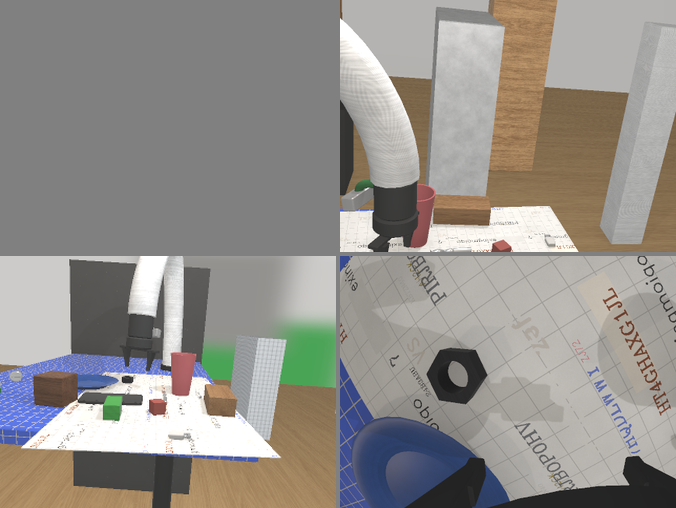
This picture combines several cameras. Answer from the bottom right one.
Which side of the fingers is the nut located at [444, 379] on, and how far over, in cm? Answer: left 7.0 centimeters
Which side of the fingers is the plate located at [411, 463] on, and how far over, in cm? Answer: left 11.6 centimeters
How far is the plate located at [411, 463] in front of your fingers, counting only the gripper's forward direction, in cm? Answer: 5.6 centimeters
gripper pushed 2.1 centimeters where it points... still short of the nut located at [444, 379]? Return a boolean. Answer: true
